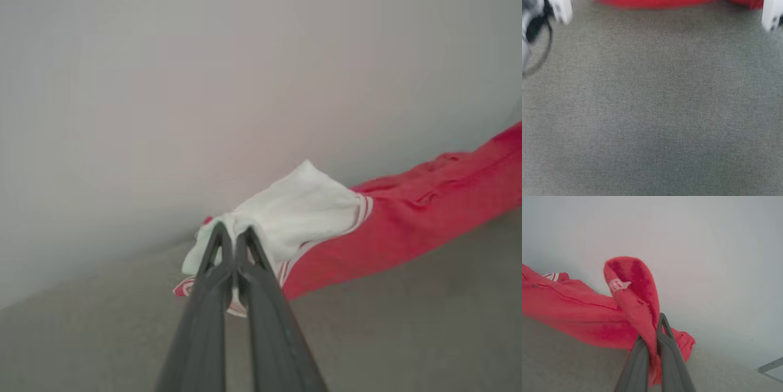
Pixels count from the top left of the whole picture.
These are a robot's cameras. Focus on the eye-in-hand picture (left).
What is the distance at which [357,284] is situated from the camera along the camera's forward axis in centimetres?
28.2

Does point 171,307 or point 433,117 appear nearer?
point 171,307

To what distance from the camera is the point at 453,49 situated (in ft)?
1.206

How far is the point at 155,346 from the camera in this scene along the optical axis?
0.253 m

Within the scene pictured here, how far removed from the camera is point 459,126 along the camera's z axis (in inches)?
19.44

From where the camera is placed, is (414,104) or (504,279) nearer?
(504,279)

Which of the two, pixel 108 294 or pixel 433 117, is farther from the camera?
pixel 433 117

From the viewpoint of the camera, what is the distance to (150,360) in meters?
0.245

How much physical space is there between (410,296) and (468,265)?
7.6cm

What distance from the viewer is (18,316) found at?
0.285 metres

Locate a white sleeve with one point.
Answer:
[301, 207]

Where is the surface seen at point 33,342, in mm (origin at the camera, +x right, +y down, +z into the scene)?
(-243, 158, 264)

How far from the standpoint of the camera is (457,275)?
0.935ft

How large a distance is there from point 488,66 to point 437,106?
0.263 ft

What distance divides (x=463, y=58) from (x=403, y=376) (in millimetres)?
405

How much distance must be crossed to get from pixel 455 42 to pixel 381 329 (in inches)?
14.49

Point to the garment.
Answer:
(432, 217)

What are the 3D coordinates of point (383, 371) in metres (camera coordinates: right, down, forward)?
(0.101, 0.145, 0.234)

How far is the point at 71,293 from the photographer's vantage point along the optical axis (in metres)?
0.294
